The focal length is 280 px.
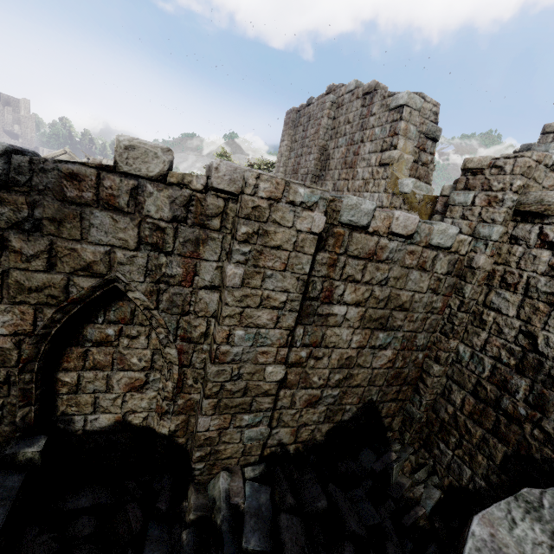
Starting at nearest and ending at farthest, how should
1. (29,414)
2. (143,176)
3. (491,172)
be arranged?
(143,176), (29,414), (491,172)

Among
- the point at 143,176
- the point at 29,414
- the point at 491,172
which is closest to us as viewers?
the point at 143,176

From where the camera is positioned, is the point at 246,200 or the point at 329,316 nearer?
the point at 246,200

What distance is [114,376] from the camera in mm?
4582

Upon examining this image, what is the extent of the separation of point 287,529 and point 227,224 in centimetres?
471

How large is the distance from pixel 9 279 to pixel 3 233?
58cm

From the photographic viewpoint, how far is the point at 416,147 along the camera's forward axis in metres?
9.88

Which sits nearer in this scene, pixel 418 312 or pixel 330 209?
pixel 330 209

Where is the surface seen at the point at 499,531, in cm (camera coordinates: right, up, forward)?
(97, -111, 121)

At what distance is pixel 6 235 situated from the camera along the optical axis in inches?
132

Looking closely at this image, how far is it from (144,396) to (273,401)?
2.26 metres

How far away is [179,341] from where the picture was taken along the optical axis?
4488mm

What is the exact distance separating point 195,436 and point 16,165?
4656 mm

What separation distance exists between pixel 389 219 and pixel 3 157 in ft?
18.3

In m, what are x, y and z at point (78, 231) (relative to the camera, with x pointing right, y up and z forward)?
(-2.57, 0.59, 3.58)

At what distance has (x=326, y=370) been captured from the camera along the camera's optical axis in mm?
5766

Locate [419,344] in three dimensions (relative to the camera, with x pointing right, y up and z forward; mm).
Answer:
(3361, -1584, 6539)

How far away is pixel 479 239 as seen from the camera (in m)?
6.02

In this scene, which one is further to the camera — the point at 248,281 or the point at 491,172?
the point at 491,172

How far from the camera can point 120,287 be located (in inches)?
157

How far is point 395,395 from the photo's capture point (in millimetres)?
6809

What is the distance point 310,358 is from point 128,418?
3452 mm

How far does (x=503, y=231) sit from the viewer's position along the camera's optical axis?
584 centimetres
